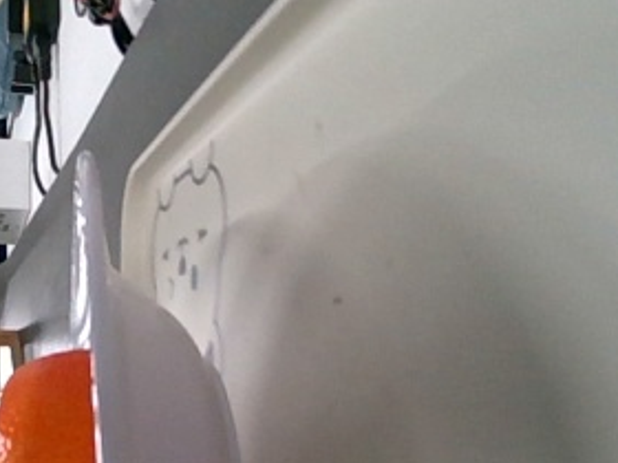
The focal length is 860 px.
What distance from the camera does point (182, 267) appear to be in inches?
14.21

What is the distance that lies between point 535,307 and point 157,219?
268mm

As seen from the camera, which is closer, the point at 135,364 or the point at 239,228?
the point at 135,364

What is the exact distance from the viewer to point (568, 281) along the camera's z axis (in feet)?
0.505

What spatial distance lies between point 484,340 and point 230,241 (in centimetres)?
14.8

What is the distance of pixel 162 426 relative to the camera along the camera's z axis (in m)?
0.177

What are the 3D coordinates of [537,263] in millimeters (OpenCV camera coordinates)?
(40, 6, 161)

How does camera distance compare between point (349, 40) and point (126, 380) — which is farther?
point (349, 40)

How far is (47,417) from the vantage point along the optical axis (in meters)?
0.207

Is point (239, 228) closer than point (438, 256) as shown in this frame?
No

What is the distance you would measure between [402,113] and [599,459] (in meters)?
0.093

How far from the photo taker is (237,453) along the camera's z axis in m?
0.195

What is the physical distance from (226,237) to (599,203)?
18.0 cm

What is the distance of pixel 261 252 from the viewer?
0.279 metres

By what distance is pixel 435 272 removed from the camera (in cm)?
19.0

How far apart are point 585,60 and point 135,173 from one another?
285 millimetres

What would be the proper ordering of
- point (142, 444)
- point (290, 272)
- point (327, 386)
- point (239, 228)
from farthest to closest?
point (239, 228) → point (290, 272) → point (327, 386) → point (142, 444)

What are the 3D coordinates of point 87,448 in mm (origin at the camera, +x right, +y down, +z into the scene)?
(-54, 53, 201)

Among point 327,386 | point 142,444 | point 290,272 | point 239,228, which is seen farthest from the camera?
point 239,228

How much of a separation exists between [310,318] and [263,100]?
8.0cm

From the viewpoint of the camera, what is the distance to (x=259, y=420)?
27.3 centimetres

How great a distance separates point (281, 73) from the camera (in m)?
0.272

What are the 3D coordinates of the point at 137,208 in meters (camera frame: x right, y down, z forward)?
(-0.086, -0.012, 0.425)
